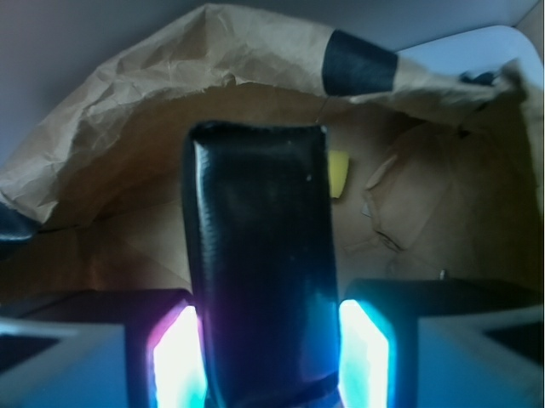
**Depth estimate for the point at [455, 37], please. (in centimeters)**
16.3 centimeters

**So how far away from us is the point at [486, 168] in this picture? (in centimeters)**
14.7 centimeters

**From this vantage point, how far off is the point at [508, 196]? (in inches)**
5.6 inches

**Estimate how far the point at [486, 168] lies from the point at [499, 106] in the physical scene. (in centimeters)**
9.9 centimeters

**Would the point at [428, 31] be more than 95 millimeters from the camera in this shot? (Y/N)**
Y

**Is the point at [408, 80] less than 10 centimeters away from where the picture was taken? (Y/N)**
Y

